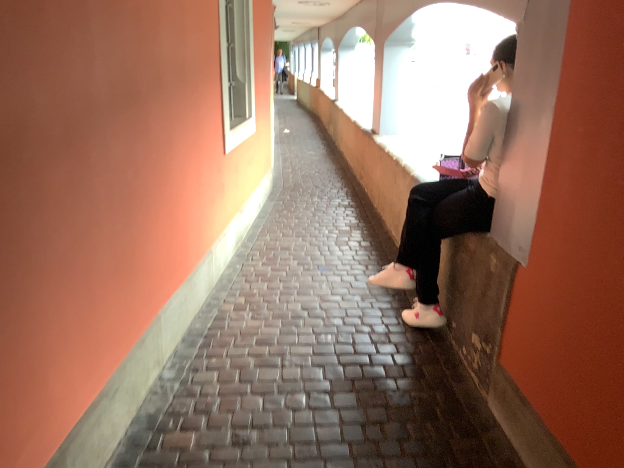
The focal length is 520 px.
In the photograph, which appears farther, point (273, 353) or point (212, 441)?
point (273, 353)

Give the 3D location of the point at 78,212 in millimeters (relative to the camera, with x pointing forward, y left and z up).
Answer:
(1562, 693, 67)

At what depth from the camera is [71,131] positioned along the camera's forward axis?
4.90ft

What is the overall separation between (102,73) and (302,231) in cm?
270

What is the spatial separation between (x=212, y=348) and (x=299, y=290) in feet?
2.61

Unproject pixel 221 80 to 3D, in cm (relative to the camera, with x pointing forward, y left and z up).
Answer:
(330, 54, 98)

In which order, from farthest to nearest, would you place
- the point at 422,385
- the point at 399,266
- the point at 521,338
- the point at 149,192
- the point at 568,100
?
the point at 399,266 → the point at 422,385 → the point at 149,192 → the point at 521,338 → the point at 568,100

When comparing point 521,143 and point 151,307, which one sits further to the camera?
point 151,307

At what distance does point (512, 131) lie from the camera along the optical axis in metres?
1.98

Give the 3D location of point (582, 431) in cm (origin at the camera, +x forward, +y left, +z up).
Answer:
(151, -81, -58)

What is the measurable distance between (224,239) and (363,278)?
948 mm

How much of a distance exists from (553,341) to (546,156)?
616 millimetres

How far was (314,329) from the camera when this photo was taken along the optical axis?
8.96 ft

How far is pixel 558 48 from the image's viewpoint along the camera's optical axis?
5.43 ft

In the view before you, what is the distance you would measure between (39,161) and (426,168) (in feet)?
10.9

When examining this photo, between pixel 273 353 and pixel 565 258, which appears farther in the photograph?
pixel 273 353

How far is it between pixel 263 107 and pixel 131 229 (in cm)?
307

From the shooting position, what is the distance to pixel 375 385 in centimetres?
226

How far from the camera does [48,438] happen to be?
1.44m

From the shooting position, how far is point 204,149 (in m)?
2.90

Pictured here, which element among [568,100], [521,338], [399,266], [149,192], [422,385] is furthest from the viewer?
[399,266]

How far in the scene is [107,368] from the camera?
1.81 meters

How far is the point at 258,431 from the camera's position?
77.8 inches
